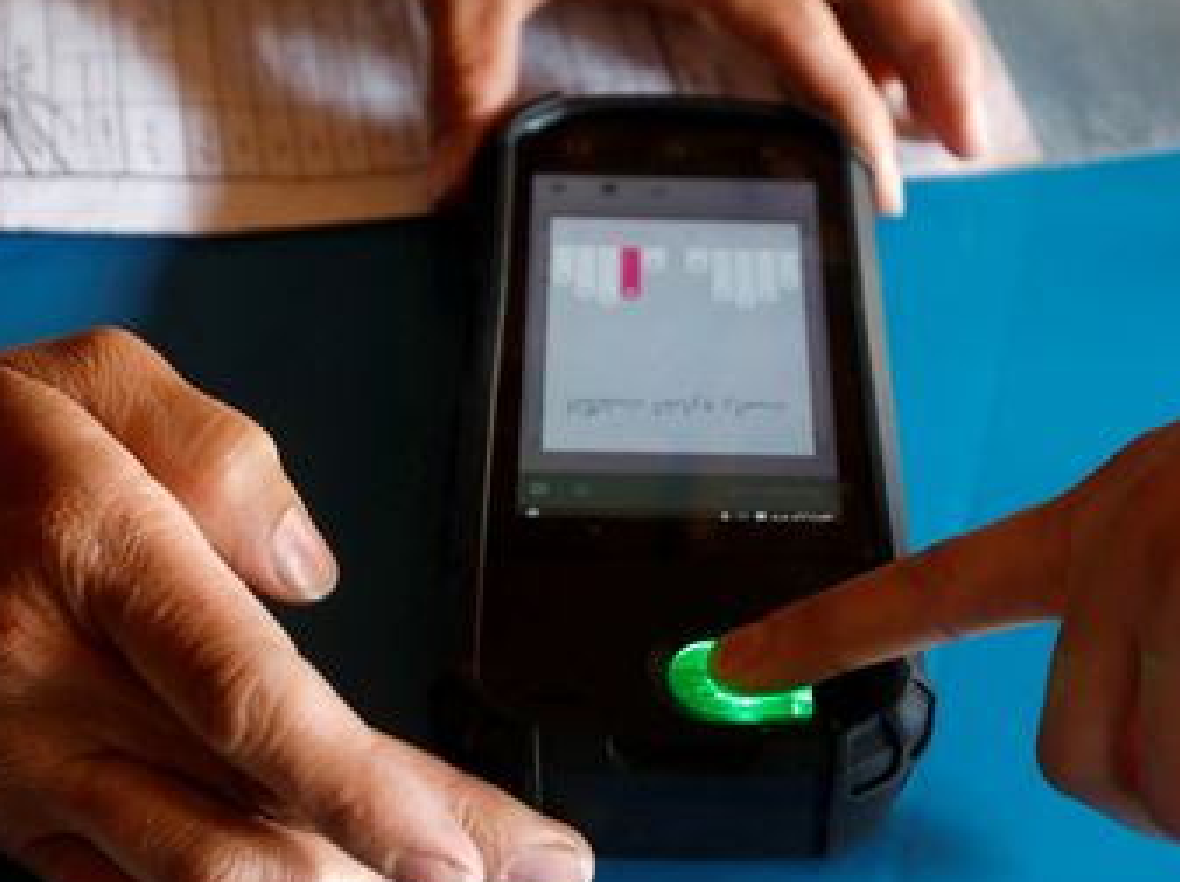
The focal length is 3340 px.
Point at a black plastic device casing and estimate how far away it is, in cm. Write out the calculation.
Location: (702, 757)
Endpoints: (582, 99), (723, 855)
Span in the image = sqrt((723 - 582)^2 + (855 - 99)^2) = 769 px
Real span ≈ 15.3 cm
Distance = focal length * real span / span in the image = 3340 * 15.3 / 769 = 66.5 cm
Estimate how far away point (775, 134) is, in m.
0.810
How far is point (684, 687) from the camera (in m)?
0.671
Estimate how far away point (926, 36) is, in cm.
84.9
